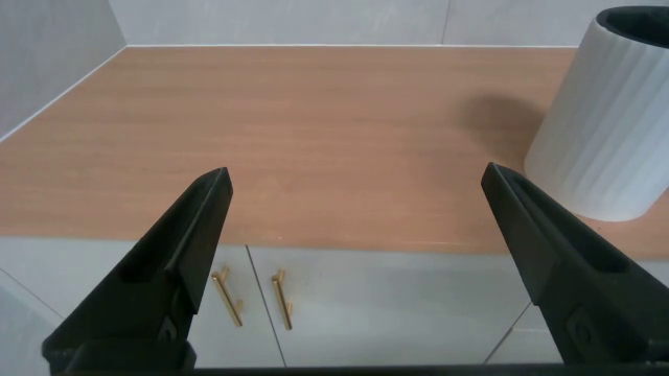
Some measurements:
In terms of distance to the camera, between the spot at pixel (397, 178) and the spot at pixel (223, 32) the larger belongs to the spot at pixel (223, 32).
The straight-line distance between the spot at pixel (207, 57) and the spot at pixel (361, 334) is 25.5 in.
Of the spot at pixel (207, 57) and the spot at pixel (361, 334), the camera is farther from the spot at pixel (207, 57).
The spot at pixel (283, 56) sits 29.1 in from the camera.
